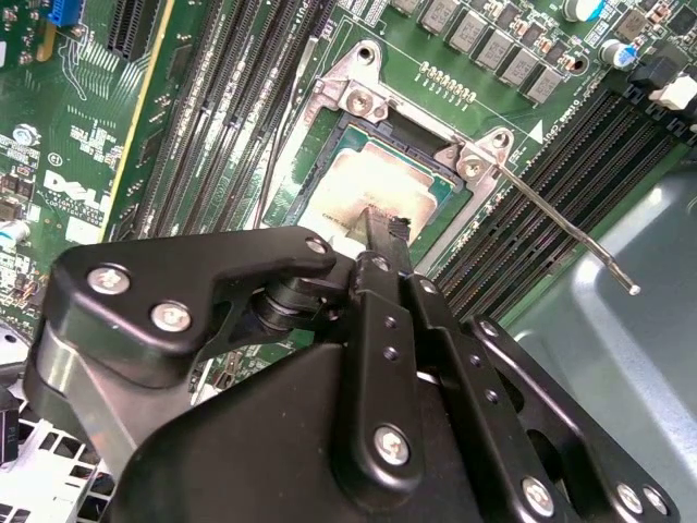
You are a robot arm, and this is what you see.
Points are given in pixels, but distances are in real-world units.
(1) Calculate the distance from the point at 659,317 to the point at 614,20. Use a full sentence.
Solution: The Euclidean distance from the point at 659,317 to the point at 614,20 measures 9.7 cm.
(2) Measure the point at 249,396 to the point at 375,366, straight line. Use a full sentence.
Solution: The distance separating the point at 249,396 and the point at 375,366 is roughly 2.2 cm.
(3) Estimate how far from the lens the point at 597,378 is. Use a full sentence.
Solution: The point at 597,378 has a depth from the camera of 15.3 cm.
